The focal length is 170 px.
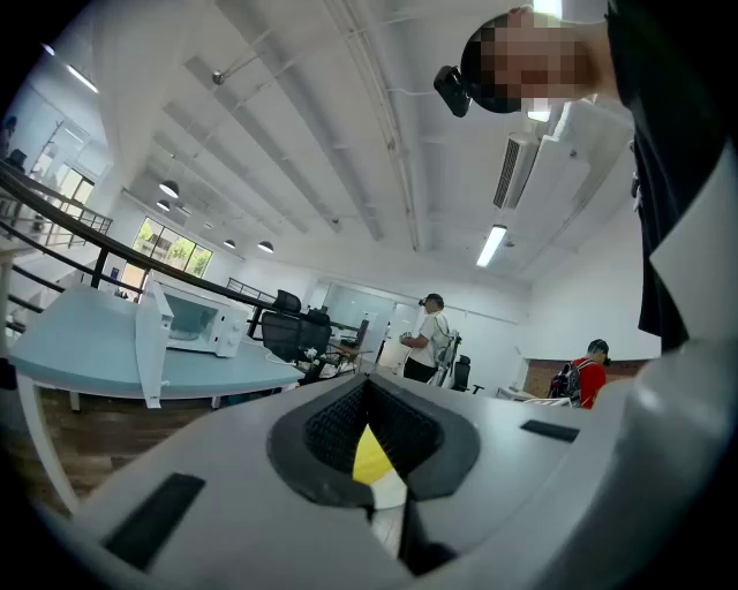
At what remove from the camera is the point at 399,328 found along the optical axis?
16.031 feet

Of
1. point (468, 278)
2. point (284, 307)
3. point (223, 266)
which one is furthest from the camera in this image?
point (223, 266)

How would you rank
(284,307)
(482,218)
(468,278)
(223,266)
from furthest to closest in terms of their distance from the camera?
1. (223,266)
2. (468,278)
3. (482,218)
4. (284,307)

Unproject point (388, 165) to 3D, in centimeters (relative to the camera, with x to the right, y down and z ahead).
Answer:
(35.2, -206.9, 244.8)

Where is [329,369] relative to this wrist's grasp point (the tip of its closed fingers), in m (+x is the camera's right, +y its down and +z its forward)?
(-0.429, 0.822, 1.750)

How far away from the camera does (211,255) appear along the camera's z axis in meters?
4.75

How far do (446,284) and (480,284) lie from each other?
80.4 cm

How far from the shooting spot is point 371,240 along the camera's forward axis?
16.005 feet

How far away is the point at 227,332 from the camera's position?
658mm

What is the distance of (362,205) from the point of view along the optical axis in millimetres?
3605

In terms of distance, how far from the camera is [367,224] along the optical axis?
4067 millimetres

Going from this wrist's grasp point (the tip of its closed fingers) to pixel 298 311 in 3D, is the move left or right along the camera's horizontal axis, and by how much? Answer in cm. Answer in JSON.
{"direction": "left", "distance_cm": 66.9}

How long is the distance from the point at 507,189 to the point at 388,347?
14.772 ft

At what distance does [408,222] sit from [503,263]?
235.3 cm

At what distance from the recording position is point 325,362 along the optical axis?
5.093 feet

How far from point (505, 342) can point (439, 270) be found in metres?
2.28

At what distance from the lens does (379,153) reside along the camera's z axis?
2282 mm

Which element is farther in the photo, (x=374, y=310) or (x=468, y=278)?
(x=374, y=310)

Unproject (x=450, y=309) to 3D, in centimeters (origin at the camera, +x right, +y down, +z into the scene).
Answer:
(193.0, 39.1, 376.5)

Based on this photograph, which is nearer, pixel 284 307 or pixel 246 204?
pixel 284 307

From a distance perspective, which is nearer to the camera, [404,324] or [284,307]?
[284,307]

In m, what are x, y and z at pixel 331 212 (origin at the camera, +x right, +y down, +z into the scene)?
(-0.945, -2.175, 4.436)

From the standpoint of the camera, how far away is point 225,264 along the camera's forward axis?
492.1cm

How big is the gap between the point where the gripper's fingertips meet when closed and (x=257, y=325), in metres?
1.96

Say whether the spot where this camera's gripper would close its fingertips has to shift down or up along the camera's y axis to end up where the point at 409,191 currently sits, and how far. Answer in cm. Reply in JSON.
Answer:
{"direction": "up", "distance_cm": 168.0}

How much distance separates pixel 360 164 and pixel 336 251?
2830mm

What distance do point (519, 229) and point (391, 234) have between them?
291.6 centimetres
